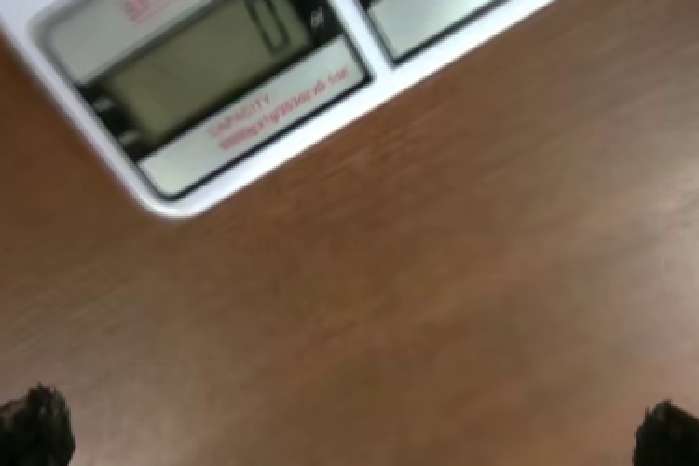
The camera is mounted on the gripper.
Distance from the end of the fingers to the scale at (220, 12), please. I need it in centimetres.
11 centimetres

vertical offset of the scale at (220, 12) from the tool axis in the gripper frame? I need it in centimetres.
5 centimetres up

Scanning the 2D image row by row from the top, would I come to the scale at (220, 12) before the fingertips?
yes

